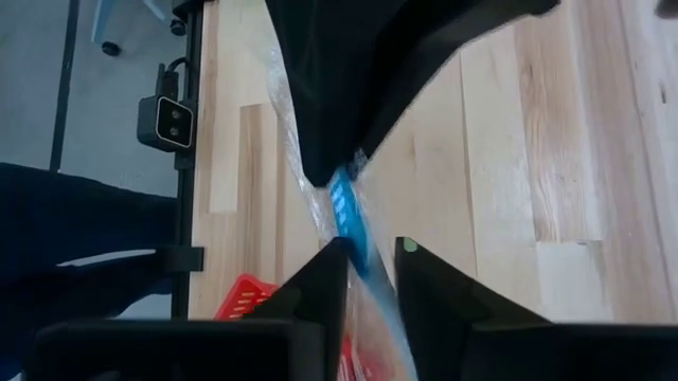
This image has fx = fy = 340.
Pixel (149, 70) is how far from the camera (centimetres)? Looking through the camera, pixel (149, 70) is about 152.0cm away.
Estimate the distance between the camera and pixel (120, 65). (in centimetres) Pixel (120, 65) is at a depth of 157.8cm.
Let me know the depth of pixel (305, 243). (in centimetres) The depth at pixel (305, 243) is 31.6cm.
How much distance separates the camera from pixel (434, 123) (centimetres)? Measured from the camera, pixel (434, 123) is 29.8cm away.
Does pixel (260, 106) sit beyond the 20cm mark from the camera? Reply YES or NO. YES
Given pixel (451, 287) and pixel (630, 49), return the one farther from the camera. Given pixel (451, 287) and pixel (630, 49), the farther one from the lens is pixel (630, 49).
